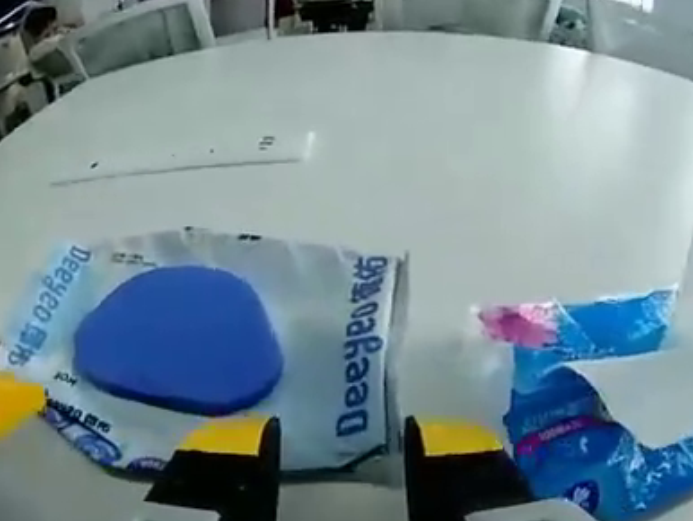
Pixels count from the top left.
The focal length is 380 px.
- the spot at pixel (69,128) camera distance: 47.4 cm
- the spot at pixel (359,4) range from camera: 199.6 cm
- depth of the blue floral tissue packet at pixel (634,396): 7.5 cm
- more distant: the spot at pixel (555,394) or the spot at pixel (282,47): the spot at pixel (282,47)
